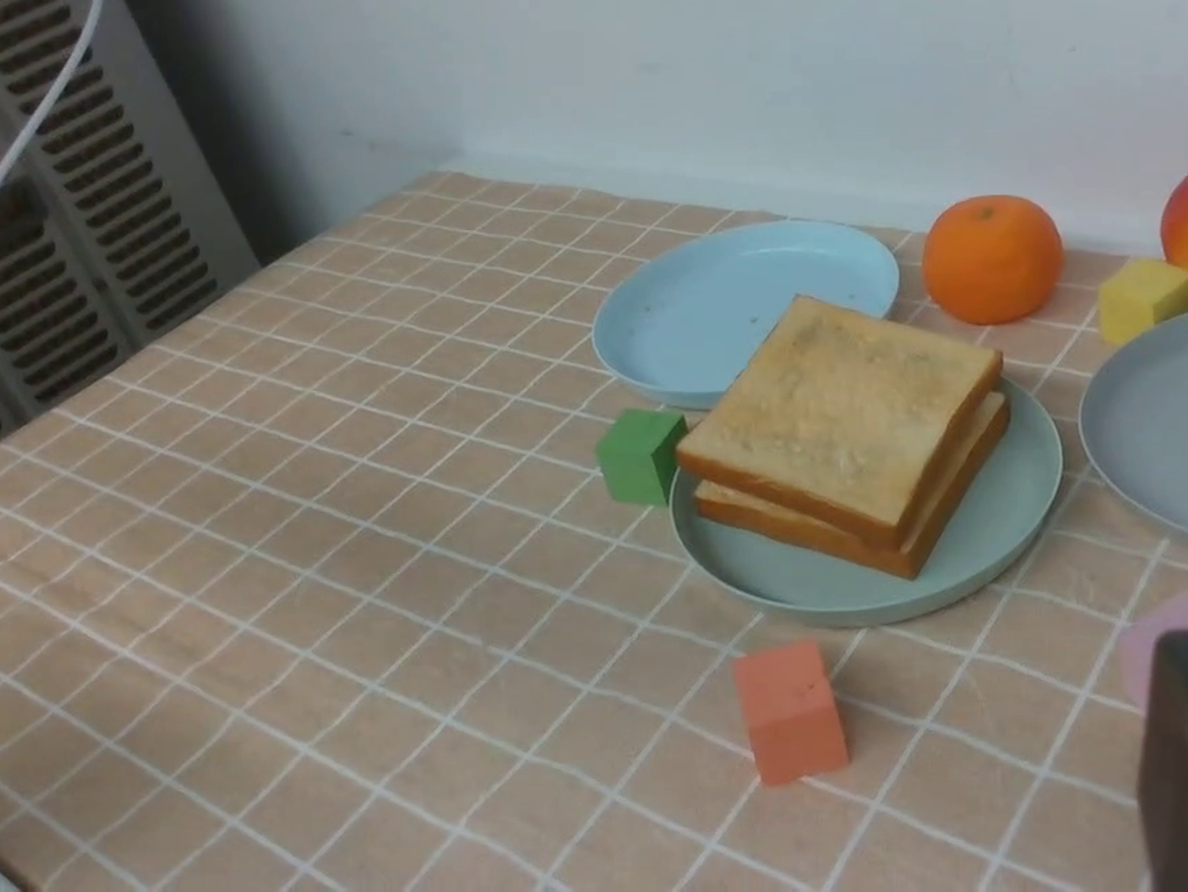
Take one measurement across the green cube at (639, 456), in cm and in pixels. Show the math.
True size ≈ 4.8 cm
Endpoints: (635, 503), (644, 410)
Size in the image = √((644 − 635)² + (503 − 410)²) = 93 px
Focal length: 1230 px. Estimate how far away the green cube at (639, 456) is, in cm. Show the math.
Distance from the camera = focal length × true size / size in the image = 1230 × 4.8 / 93 = 63.5 cm
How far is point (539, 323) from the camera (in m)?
0.804
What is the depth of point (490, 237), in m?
0.925
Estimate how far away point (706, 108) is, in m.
0.872
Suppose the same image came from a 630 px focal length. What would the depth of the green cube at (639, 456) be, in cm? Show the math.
Distance from the camera = focal length × true size / size in the image = 630 × 4.8 / 93 = 32.5 cm
